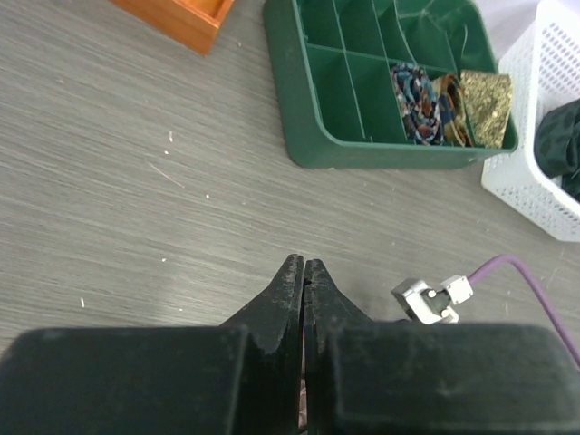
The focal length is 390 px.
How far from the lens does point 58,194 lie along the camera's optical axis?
1.064ft

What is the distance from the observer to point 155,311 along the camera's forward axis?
1.090 feet

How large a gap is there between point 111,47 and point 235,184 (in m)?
0.171

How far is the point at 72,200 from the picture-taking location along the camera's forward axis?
32.8cm

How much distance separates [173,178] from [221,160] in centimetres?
5.2

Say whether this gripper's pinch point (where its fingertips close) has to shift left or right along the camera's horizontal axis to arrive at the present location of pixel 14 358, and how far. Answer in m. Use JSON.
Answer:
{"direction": "left", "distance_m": 0.028}

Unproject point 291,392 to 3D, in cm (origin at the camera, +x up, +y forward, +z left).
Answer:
(-3.0, 6.7, 0.0)

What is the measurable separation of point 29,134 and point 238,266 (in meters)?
0.205

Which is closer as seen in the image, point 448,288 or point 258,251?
point 448,288

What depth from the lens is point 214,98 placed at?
1.339 feet

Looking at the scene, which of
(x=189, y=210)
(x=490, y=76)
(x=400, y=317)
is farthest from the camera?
(x=490, y=76)

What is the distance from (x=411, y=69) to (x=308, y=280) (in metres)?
0.410

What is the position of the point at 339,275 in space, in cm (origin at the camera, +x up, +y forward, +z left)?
(-6.3, 41.7, -5.3)

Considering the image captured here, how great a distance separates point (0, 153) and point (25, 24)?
123 millimetres

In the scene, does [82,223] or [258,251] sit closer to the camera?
[82,223]

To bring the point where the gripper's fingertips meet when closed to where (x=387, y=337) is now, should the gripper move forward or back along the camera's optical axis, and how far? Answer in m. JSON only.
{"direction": "back", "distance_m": 0.116}

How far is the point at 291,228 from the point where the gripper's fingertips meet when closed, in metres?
0.258

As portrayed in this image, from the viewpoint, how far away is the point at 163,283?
0.341 meters

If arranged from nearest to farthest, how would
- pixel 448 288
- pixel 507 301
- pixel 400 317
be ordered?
pixel 448 288
pixel 400 317
pixel 507 301

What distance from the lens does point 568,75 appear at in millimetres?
655

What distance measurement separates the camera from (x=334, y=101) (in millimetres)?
429

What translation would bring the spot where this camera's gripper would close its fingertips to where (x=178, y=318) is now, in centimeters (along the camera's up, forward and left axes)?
(-6.8, 19.0, 10.0)

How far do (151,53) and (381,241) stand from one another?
0.315 metres

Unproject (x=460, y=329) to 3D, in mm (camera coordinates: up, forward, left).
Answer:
(-10, 33, -15)

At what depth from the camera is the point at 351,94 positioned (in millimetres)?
408

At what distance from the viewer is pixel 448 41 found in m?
0.503
